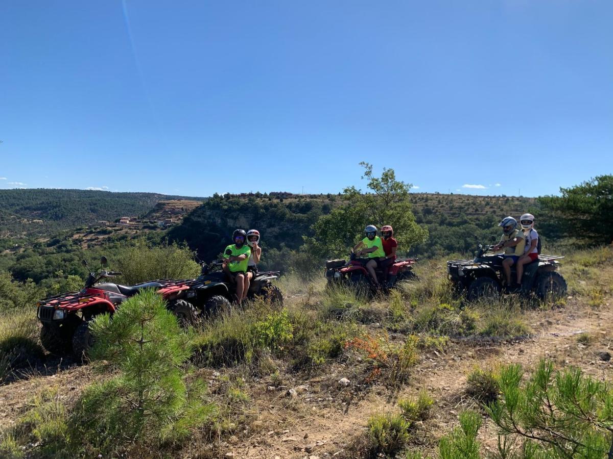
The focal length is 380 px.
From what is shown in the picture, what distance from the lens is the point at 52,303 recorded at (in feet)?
14.8

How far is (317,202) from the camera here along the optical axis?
1725 inches

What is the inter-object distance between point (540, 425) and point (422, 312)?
13.3 feet

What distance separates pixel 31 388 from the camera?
3951mm

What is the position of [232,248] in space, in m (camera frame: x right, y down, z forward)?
(-1.27, 0.32, 6.58)

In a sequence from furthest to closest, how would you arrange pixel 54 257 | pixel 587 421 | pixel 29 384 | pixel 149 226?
pixel 149 226 → pixel 54 257 → pixel 29 384 → pixel 587 421

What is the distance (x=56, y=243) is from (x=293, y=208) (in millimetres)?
24471

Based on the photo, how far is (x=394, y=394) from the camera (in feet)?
12.0

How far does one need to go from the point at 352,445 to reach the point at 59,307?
3543 millimetres

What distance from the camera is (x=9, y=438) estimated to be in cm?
289

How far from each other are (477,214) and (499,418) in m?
37.7

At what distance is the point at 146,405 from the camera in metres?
2.77

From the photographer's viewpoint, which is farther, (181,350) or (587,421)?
(181,350)

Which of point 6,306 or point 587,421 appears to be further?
point 6,306

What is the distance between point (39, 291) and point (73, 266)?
403cm

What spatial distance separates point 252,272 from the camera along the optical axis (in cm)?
668

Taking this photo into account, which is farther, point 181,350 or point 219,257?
point 219,257

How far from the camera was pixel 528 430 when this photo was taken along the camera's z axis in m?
1.81

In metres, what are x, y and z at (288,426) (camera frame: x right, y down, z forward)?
(-0.15, 1.68, 3.27)

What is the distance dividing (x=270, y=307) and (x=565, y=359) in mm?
3607

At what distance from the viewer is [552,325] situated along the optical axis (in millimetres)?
5535

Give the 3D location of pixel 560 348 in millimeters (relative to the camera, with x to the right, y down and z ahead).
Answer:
(3033, 1427, 4586)

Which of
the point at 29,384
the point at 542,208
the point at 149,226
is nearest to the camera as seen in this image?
the point at 29,384
